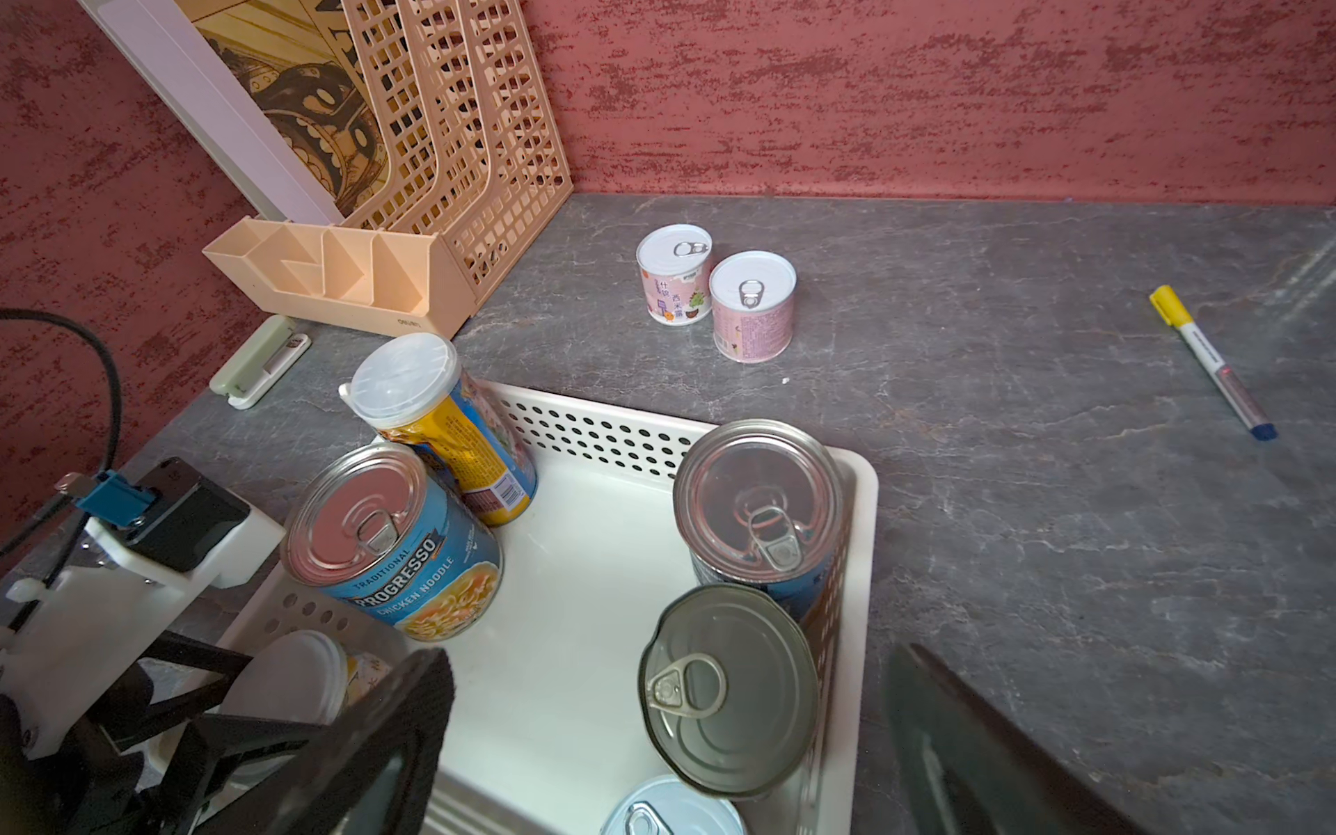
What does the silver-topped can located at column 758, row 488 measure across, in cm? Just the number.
8.6
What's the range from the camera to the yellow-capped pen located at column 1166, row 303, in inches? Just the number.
15.2
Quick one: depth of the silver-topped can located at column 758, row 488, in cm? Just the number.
24.1
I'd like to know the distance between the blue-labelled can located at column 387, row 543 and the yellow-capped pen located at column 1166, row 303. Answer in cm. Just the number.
60.5
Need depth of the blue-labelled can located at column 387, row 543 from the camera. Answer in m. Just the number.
0.258
